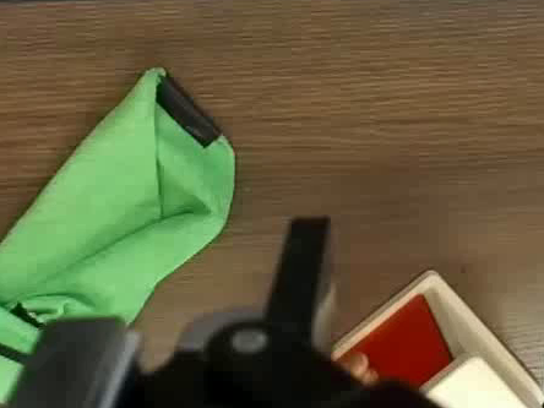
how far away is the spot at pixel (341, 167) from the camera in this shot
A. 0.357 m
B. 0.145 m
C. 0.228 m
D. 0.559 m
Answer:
D
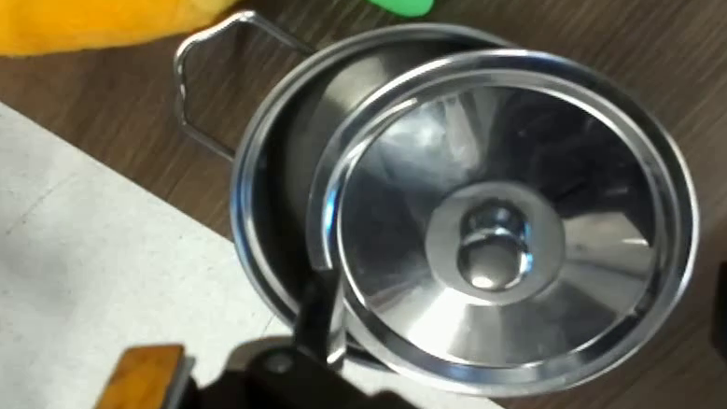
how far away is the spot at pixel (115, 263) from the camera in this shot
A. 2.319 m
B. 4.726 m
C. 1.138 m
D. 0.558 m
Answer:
C
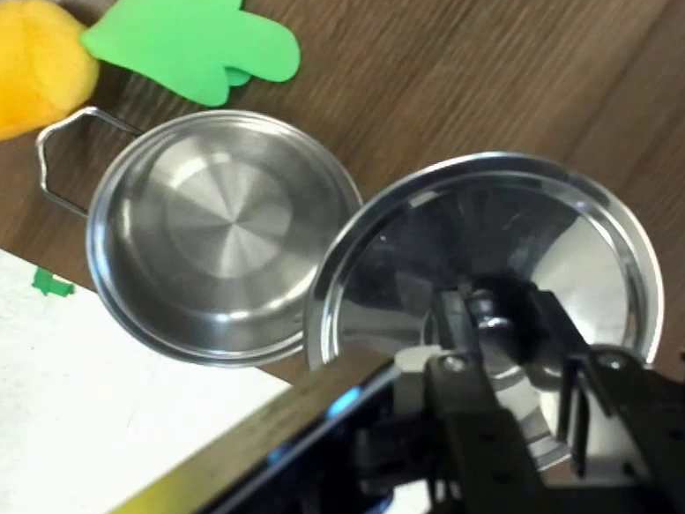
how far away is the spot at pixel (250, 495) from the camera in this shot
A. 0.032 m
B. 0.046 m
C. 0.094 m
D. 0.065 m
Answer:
C
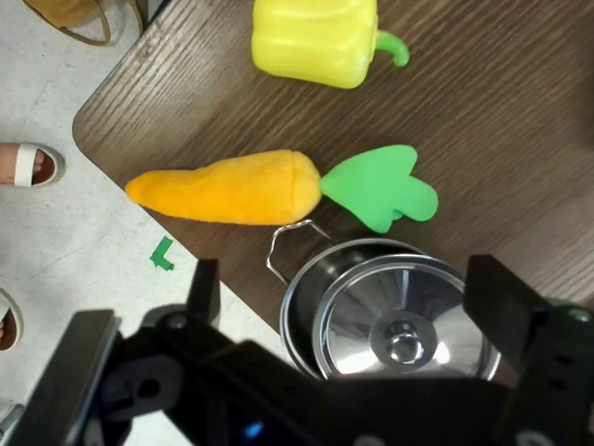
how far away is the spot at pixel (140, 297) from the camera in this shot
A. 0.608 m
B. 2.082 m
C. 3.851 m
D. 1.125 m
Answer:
D
